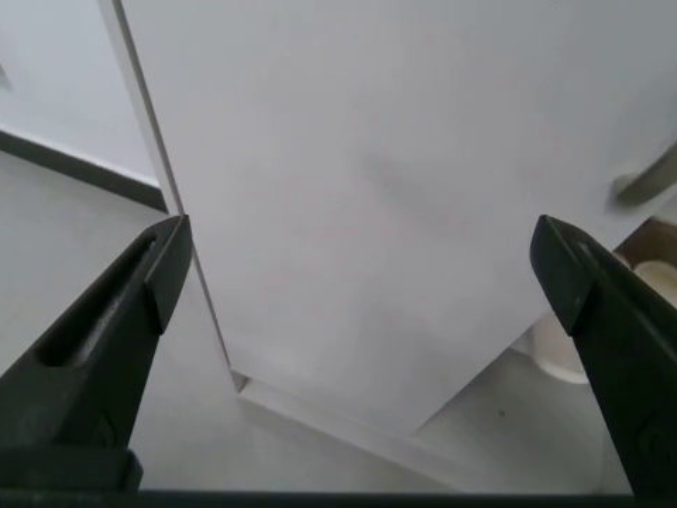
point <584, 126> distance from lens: 20 cm
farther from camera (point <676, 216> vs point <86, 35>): Point <86, 35>
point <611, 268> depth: 10 cm
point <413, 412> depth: 56 cm
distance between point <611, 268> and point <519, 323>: 24 cm
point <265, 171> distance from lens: 29 cm
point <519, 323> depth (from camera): 33 cm
